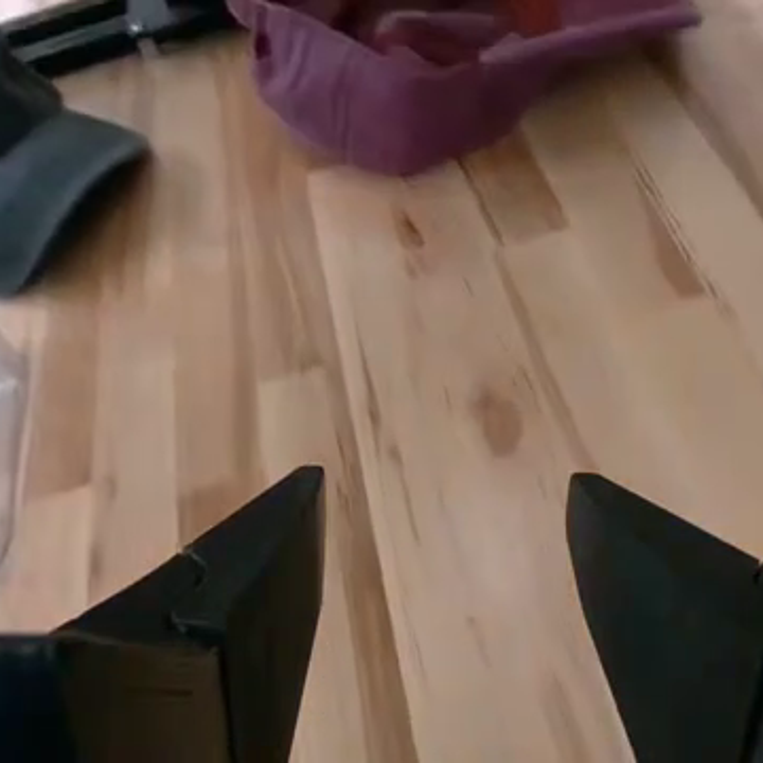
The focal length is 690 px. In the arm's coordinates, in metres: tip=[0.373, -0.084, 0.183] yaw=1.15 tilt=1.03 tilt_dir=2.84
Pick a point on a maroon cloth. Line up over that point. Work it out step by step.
Maroon cloth: pixel (399, 81)
Going straight down, the gripper lands at: (528, 736)
Gap right in the image ≈ -0.029 m
Gap up in the image ≈ 0.294 m
Image right, in the arm's axes = (cos(yaw), sin(yaw)) = (cos(1.15), sin(1.15)) = (0.408, 0.913)
Image up, in the arm's axes = (-sin(yaw), cos(yaw)) = (-0.913, 0.408)
Move = gap right × image right + gap up × image up = -0.029 × (0.408, 0.913) + 0.294 × (-0.913, 0.408) = (-0.280, 0.093) m
Target = tip + move = (0.373, -0.084) + (-0.280, 0.093) = (0.093, 0.009) m
Length of the move = √((-0.280)² + 0.093²) = 0.295 m
Lined up before moving (within 0.02 m)? 0.295 ≥ 0.02, so no
